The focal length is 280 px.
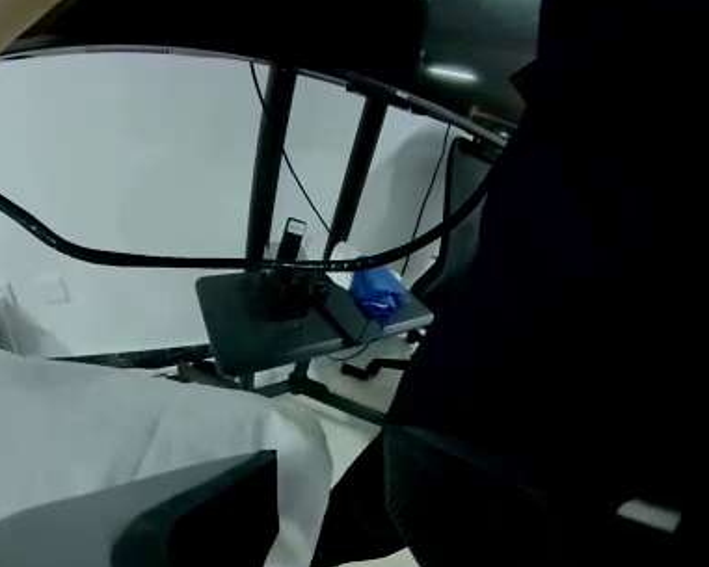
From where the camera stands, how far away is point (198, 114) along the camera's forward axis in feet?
1.874

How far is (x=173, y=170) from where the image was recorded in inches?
24.08

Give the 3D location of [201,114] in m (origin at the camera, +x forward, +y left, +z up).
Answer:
(0.576, 0.365, 0.423)

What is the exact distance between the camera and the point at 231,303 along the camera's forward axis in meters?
0.474

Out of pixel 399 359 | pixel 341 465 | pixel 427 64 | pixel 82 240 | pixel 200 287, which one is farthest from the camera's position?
pixel 399 359

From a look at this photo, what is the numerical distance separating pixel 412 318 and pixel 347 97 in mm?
653

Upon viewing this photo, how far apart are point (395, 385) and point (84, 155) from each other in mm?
1377

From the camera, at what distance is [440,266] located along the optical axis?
97.7 cm

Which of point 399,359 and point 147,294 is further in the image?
point 399,359

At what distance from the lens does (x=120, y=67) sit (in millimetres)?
417

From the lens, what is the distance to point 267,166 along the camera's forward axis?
485mm

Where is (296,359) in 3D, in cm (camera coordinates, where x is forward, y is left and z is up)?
(44.2, 9.3, -12.5)

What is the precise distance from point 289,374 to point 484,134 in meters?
0.925

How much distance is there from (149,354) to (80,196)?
1.976ft

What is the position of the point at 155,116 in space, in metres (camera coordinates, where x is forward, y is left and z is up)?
(0.520, 0.462, 0.408)

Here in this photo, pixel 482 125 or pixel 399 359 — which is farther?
pixel 399 359

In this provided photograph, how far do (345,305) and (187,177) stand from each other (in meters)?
0.535

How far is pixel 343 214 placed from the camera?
25.49 inches

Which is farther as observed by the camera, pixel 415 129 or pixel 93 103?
pixel 415 129

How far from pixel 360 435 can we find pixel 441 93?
104.6 centimetres

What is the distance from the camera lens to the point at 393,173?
101.5 cm

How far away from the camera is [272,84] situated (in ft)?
1.356

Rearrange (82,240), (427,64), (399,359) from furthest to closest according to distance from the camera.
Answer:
(399,359)
(82,240)
(427,64)
